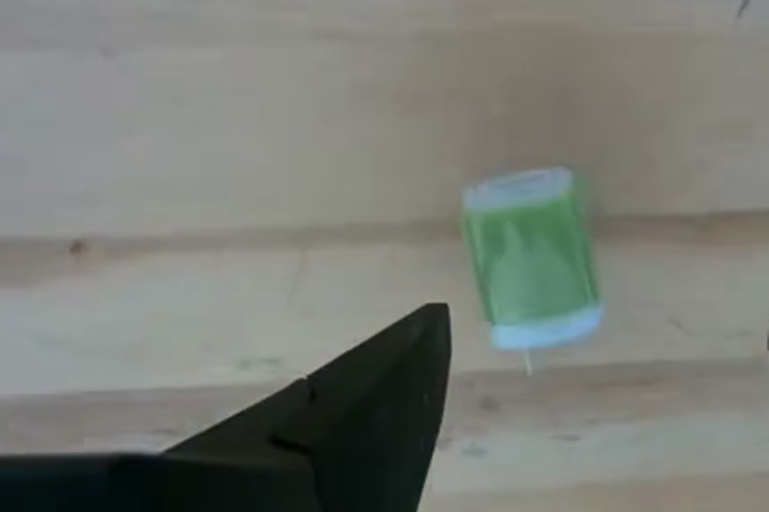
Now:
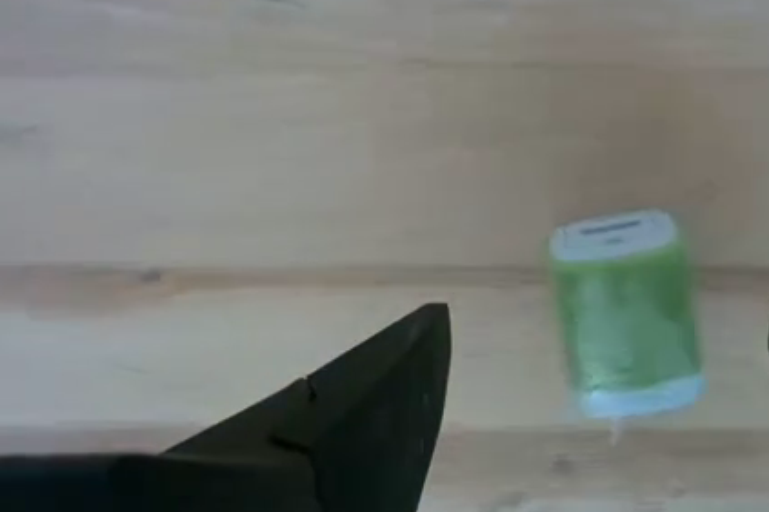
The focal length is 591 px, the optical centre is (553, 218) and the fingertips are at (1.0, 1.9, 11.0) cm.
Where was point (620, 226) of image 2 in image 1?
[526, 181]
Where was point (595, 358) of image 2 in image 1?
[505, 297]
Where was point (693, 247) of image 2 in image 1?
[589, 196]
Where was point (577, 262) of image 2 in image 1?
[487, 215]
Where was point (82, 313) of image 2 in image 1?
[0, 287]
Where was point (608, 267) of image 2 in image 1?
[516, 218]
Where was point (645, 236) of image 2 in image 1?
[548, 190]
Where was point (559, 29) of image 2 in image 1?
[461, 3]
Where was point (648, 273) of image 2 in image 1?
[552, 222]
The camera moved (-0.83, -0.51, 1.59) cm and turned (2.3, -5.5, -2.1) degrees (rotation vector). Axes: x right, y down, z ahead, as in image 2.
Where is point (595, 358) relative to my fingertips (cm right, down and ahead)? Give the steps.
In image 1: (505, 297)
Lens distortion: small
Without the rotation = (505, 297) rotated by (-2.3, 5.5, 2.1) degrees = (558, 320)
Parallax in y = 320 - 358 = -38 px
Pixels from centre = 320 - 218 = 102 px
Depth = (focal length * move down - pixels from centre * move ahead) / parallax = (591 * (-0.51) - 102 * 1.59) / (-38) = (-301.41 - 162.18) / (-38) = -463.59 / (-38) = 12.2 cm
Right of the camera = (x - centre x) * depth / focal length = (595 - 553) * 12.2 / 591 = 0.9 cm
Down from the camera = (y - centre y) * depth / focal length = (358 - 218) * 12.2 / 591 = 2.9 cm
From the fingertips = (right, down, depth) - fingertips = (0.9, 2.9, 12.2) - (1.0, 1.9, 11.0) = (-0.1, 1.0, 1.2) cm
Would closing now pinch that exact spot? maybe
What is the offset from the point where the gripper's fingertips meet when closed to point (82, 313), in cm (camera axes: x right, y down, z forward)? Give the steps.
In image 1: (0, 287)
Lens distortion: small
Without the rotation = (0, 287) rotated by (-2.3, 5.5, 2.1) degrees = (93, 287)
Parallax in y = 287 - 313 = -26 px
Pixels from centre = 287 - 218 = 69 px
Depth = (focal length * move down - pixels from centre * move ahead) / parallax = (591 * (-0.51) - 69 * 1.59) / (-26) = (-301.41 - 109.71) / (-26) = -411.12 / (-26) = 15.8 cm
Right of the camera ≈ -12.8 cm
Down from the camera ≈ 2.6 cm
From the fingertips = (right, down, depth) - fingertips = (-12.8, 2.6, 15.8) - (1.0, 1.9, 11.0) = (-13.8, 0.7, 4.8) cm
Would closing now pinch that exact spot? no
